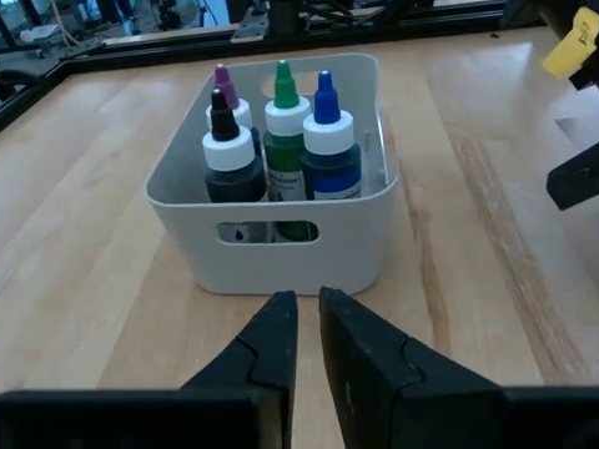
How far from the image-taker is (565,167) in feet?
0.65

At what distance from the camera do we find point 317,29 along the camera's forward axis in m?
0.60

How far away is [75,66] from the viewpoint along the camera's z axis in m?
0.64

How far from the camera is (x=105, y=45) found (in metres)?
0.67

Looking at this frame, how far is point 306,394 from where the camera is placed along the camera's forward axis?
0.20 m

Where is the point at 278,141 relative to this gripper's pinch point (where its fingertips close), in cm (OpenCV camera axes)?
(-1.3, -6.9, 12.6)

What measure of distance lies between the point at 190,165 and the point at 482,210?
0.21 m

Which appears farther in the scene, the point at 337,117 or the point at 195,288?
the point at 195,288

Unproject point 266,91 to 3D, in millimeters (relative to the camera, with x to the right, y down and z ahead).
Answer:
(-29, -116, 352)

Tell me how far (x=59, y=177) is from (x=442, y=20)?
20.78 inches

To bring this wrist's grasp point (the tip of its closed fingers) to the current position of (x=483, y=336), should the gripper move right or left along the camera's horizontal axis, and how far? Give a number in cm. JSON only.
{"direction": "right", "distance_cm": 9.6}

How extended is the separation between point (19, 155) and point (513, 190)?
19.84 inches

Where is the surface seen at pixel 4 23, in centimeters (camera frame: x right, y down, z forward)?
(-259.9, -177.9, 334.4)

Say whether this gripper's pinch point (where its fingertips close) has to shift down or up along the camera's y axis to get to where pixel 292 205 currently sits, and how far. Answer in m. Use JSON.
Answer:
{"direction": "up", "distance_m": 0.030}

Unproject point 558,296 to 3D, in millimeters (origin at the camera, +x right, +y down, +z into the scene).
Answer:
(145, 40, 237)

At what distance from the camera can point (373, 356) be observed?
0.227 feet

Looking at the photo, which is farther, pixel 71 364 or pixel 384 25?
pixel 384 25

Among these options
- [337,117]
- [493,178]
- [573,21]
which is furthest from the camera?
[493,178]

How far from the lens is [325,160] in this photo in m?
0.22

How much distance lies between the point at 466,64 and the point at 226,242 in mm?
412

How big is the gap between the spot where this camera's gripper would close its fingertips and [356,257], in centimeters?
11.8

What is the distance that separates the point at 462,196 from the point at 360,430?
26.6cm

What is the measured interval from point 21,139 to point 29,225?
0.674 feet

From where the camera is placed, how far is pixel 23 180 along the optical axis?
400mm

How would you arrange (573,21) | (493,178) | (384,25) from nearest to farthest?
(573,21) < (493,178) < (384,25)

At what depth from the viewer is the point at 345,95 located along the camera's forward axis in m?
0.33

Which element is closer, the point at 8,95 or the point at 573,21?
the point at 573,21
